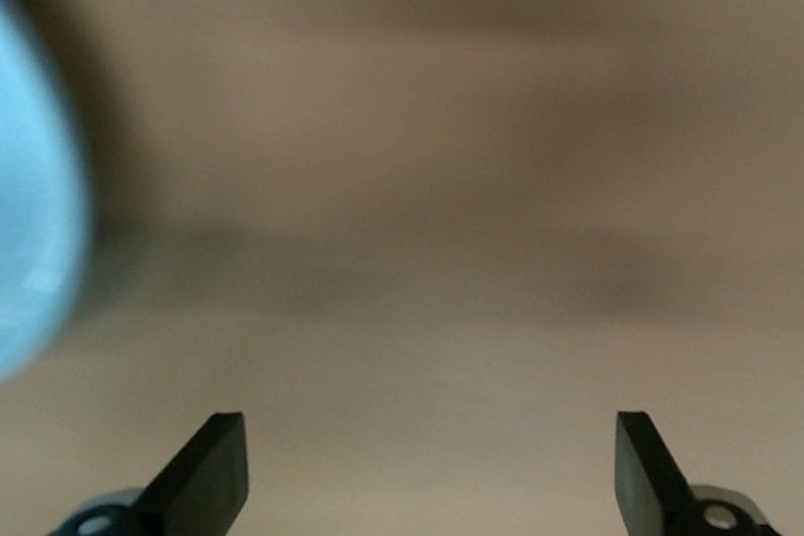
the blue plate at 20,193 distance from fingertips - 6 inches
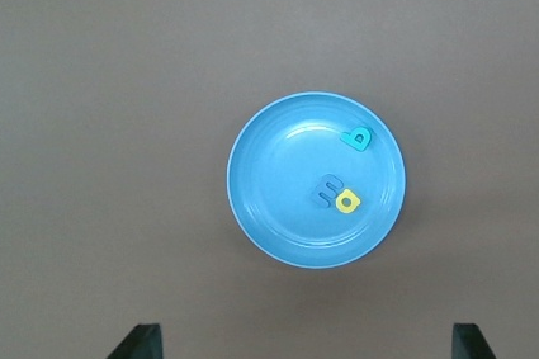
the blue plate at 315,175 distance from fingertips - 16 inches
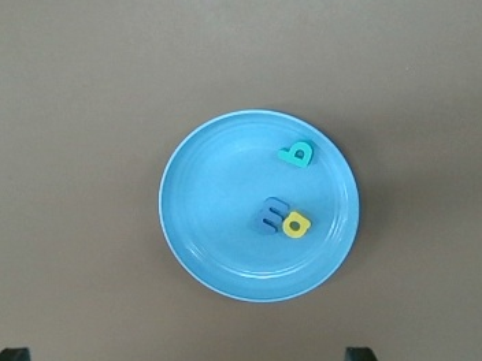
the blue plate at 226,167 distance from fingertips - 15 inches
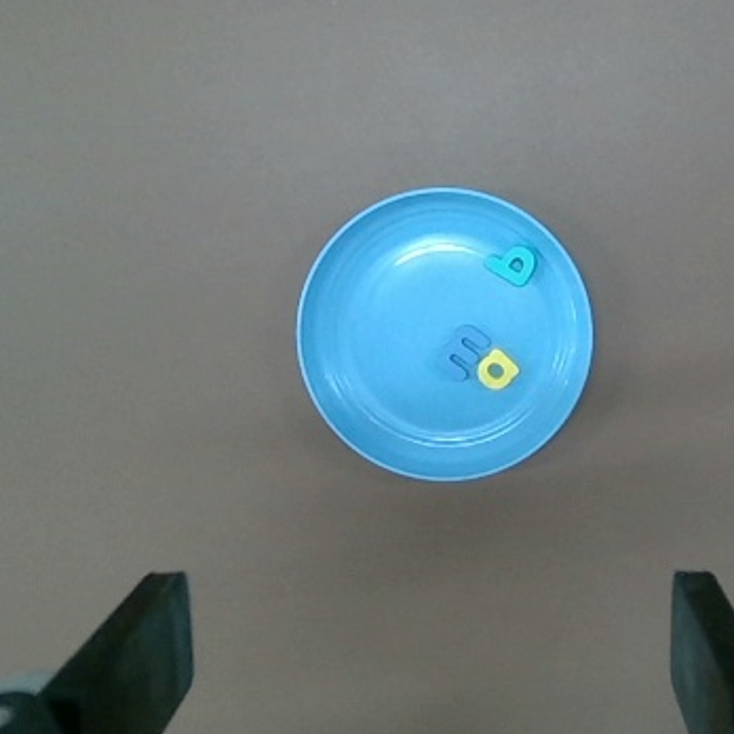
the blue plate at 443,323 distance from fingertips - 16 inches
